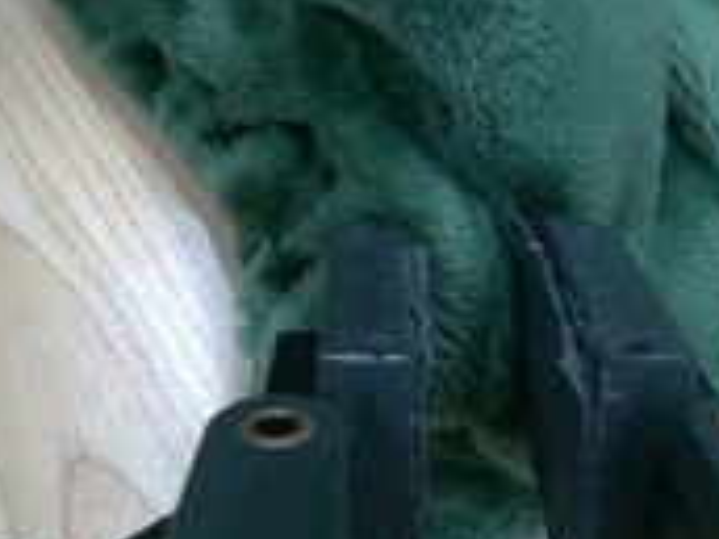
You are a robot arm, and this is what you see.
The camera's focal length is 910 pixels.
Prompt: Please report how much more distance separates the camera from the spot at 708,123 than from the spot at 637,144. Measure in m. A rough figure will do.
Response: 0.03 m

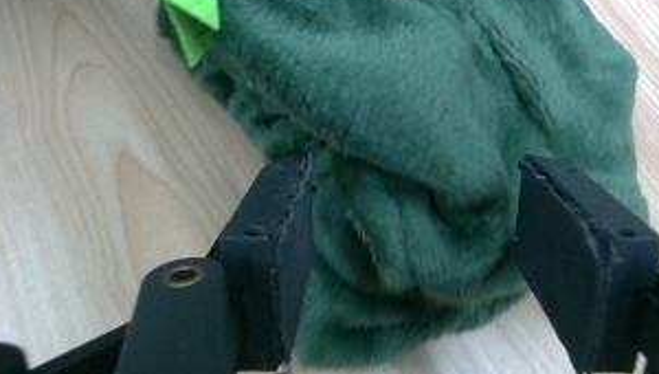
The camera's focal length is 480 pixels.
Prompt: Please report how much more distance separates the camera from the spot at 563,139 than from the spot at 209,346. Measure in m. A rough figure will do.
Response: 0.06 m

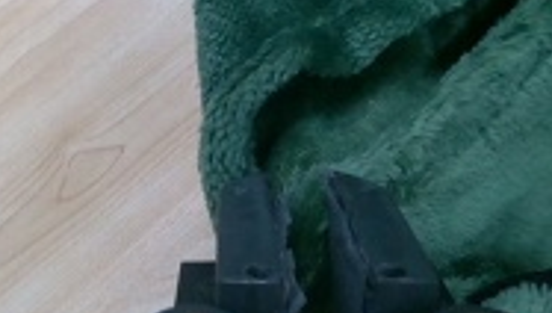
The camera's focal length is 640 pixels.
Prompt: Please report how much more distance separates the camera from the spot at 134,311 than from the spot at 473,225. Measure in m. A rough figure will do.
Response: 0.11 m

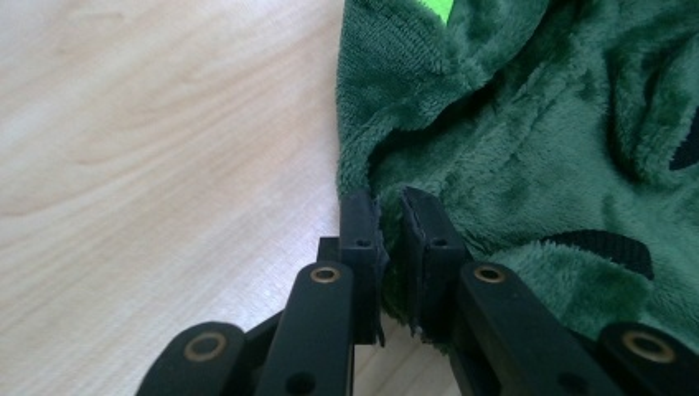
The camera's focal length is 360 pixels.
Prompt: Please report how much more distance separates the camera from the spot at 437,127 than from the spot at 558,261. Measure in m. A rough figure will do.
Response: 0.02 m

